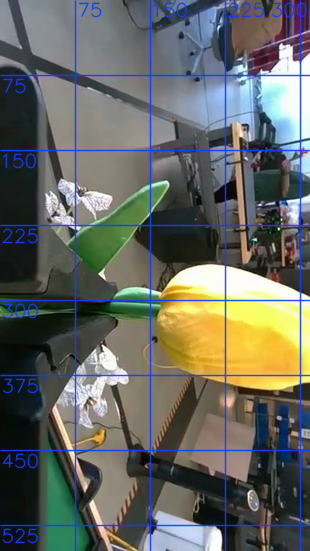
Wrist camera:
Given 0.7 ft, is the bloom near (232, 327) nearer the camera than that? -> yes
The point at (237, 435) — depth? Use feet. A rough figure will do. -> 12
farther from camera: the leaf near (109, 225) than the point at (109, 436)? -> no
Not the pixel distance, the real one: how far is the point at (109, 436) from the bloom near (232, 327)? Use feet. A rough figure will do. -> 8
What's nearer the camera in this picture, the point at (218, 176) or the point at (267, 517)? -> point at (218, 176)
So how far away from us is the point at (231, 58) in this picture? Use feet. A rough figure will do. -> 11
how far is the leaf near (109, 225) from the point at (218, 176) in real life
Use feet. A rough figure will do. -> 10
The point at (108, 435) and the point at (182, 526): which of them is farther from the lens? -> point at (182, 526)
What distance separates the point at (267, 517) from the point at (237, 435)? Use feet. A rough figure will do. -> 5
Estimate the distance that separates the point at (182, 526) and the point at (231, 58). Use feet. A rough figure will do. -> 17
